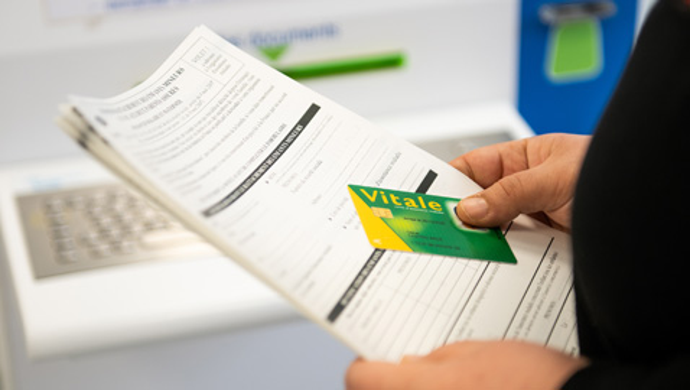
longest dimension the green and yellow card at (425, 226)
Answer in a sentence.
The longest side of the green and yellow card at (425, 226) is approximately 9.4 centimetres.
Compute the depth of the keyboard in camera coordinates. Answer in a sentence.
The distance from the camera to the keyboard comes out to 98.1 centimetres.
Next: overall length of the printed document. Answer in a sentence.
The longest measurement of the printed document is around 30.0 centimetres.
